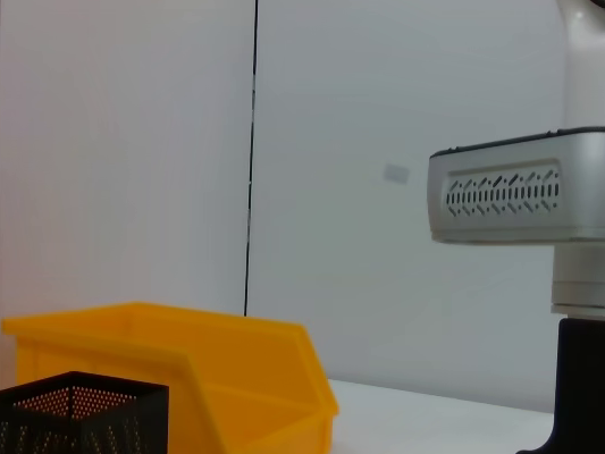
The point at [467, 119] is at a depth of 31.7 in.
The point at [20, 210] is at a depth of 22.8 in.
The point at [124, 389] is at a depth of 15.3 in.
